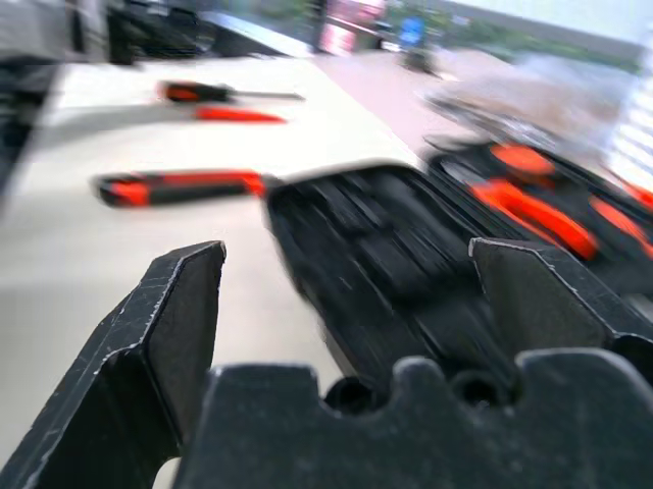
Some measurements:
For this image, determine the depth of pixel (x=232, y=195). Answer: around 0.35 metres
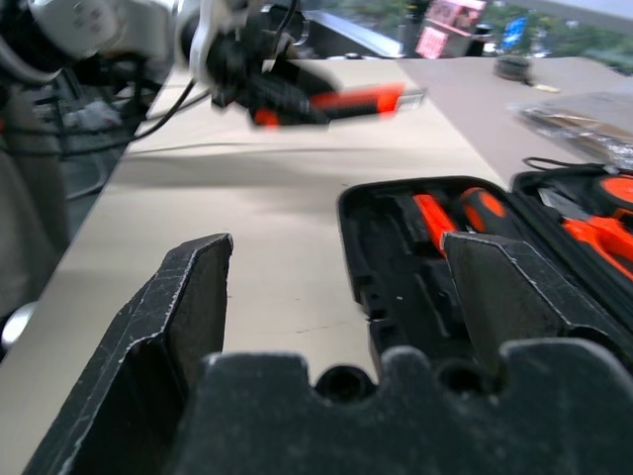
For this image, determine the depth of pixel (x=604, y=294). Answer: around 0.23 metres
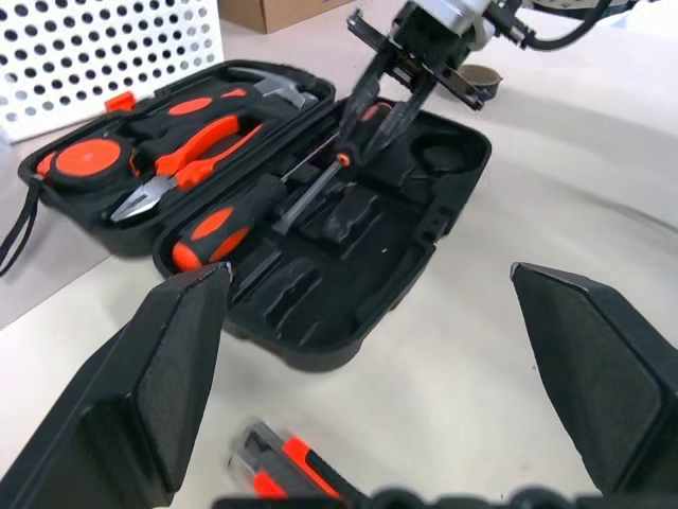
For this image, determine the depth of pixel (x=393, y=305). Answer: around 0.25 metres
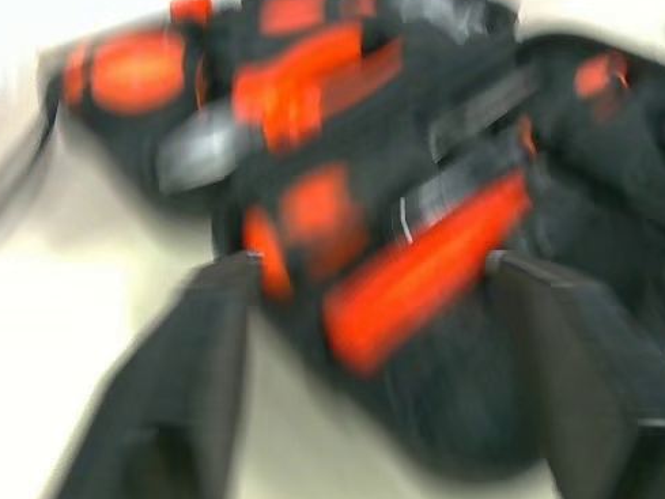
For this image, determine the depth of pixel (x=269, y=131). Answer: around 0.23 metres
